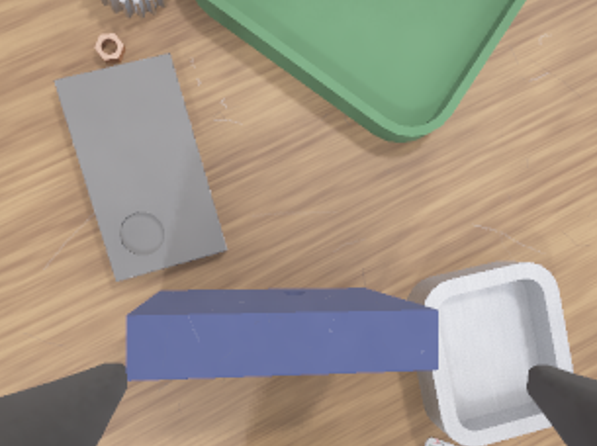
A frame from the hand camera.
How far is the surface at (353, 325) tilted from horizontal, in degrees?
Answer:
0
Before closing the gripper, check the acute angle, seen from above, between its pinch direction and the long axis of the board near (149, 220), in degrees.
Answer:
74
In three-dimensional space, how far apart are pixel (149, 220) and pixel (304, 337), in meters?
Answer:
0.13
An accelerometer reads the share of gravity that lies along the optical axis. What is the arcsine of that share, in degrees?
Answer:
81
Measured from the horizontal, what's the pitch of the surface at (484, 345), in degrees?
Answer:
0
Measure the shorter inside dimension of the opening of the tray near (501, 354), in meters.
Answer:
0.06
